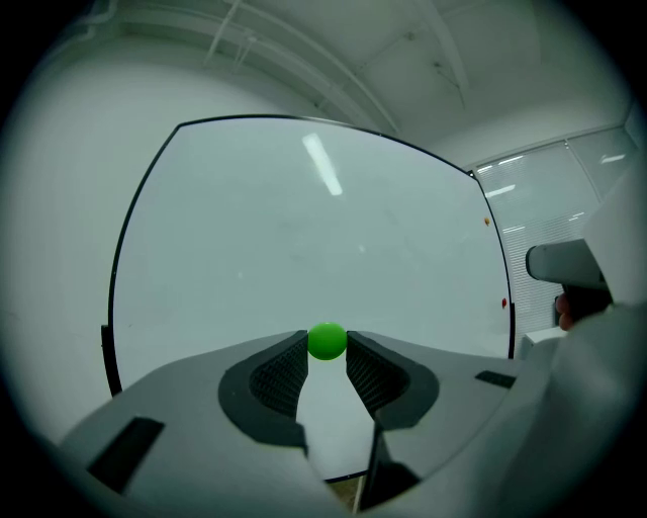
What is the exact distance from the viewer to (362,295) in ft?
0.820

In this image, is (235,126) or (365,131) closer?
(235,126)

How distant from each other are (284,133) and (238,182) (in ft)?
0.613

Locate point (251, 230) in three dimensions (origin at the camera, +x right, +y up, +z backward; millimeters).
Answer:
(-124, 45, -237)

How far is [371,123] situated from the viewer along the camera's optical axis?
168.3 centimetres

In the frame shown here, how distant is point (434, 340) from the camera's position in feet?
0.847

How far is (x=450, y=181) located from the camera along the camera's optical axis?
0.420 m

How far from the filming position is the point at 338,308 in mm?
237

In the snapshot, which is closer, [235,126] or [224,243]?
[224,243]

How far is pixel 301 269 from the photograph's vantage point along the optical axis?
9.44 inches

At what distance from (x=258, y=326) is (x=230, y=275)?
0.288ft

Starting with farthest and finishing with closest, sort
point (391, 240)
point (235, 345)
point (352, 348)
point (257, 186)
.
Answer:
point (391, 240) → point (257, 186) → point (235, 345) → point (352, 348)

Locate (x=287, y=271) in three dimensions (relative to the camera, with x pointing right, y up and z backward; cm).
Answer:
(-5.9, -2.3, -23.4)

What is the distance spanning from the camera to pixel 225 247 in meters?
0.221

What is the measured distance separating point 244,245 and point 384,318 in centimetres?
26.8

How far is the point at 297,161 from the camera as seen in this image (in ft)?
0.963
